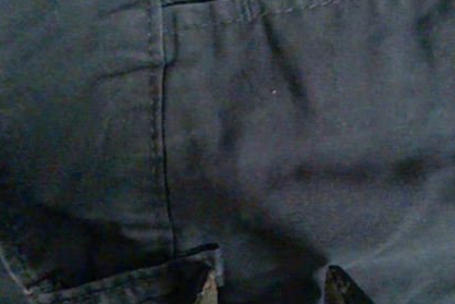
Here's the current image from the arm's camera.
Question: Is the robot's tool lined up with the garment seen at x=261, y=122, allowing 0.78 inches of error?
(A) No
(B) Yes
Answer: A

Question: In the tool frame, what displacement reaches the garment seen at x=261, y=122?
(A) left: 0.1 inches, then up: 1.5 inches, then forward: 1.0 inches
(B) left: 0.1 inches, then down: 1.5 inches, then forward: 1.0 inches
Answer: A

